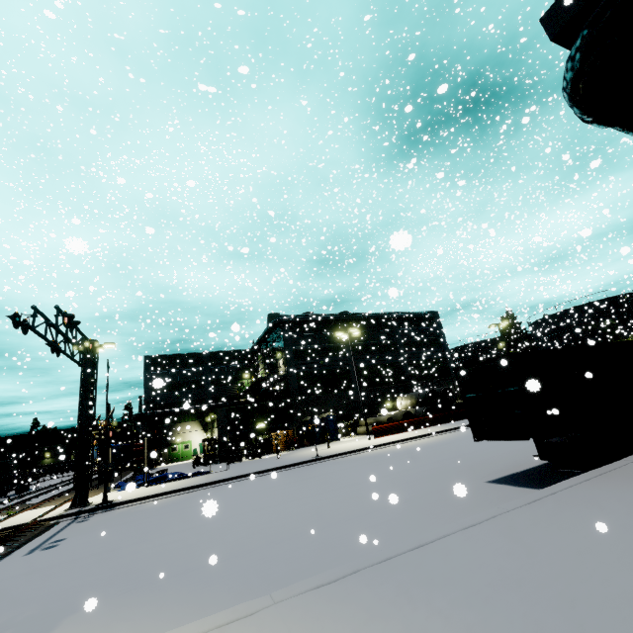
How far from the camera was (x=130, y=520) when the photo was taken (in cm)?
1292

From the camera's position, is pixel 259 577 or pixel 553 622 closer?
pixel 553 622

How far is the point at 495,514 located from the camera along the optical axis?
6430mm

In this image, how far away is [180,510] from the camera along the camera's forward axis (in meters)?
13.2

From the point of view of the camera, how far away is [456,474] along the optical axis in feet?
37.9

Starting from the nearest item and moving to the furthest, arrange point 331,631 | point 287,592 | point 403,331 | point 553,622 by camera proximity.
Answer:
point 553,622, point 331,631, point 287,592, point 403,331

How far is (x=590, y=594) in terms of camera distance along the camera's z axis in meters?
3.68

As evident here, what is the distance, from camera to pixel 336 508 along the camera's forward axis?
974 centimetres

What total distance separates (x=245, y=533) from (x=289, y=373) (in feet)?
89.8

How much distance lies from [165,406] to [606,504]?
4800 cm

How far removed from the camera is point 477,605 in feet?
12.5

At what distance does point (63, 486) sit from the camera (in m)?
32.2

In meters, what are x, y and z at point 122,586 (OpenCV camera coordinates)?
(-4.15, 5.75, 6.76)

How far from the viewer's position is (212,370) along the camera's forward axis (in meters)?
48.8

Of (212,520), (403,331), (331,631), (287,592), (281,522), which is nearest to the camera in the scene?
(331,631)

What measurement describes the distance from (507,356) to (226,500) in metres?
12.4

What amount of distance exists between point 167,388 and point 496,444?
42.6 meters

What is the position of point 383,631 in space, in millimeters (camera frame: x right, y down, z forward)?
(770, 3631, 3648)

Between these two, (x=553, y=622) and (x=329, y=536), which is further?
(x=329, y=536)

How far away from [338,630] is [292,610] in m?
0.88

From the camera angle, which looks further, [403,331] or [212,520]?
[403,331]

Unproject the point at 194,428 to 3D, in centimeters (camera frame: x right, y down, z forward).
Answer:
(-1742, 1601, 4512)

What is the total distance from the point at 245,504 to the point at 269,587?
7.36 m
